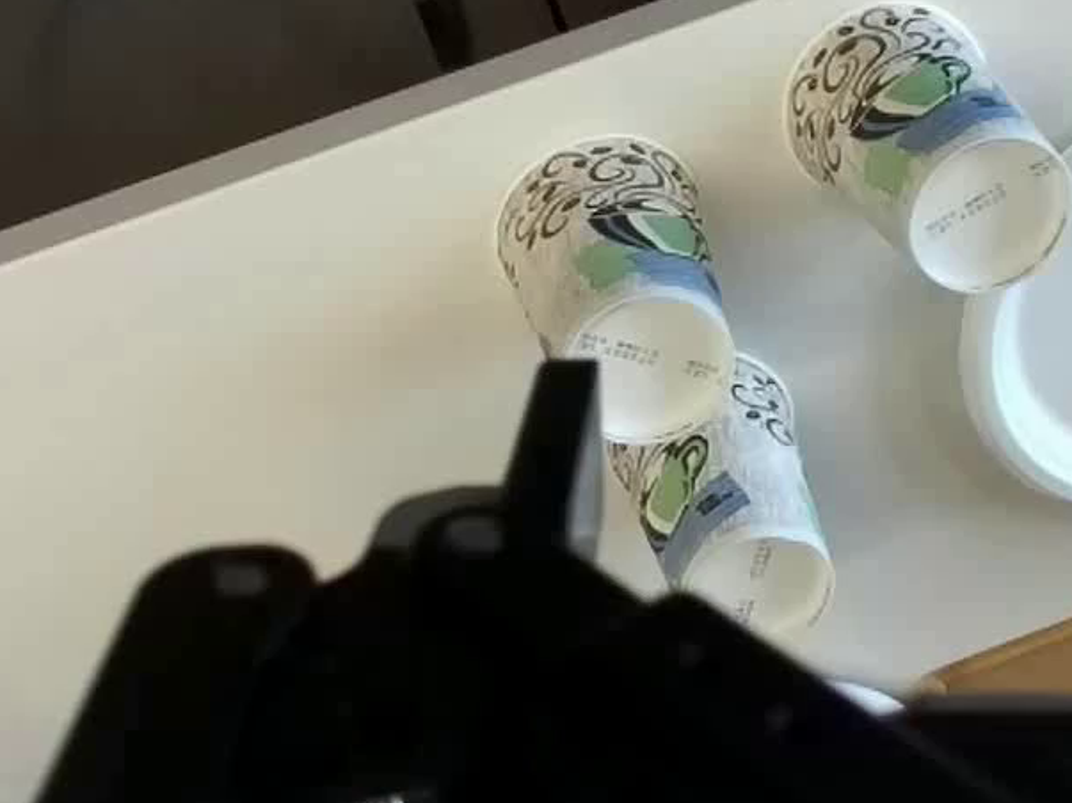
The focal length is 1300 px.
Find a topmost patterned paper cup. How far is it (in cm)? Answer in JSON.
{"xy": [911, 134], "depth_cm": 45.0}
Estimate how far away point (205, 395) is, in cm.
53.6
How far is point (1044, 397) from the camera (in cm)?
62.5
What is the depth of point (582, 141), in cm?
52.1
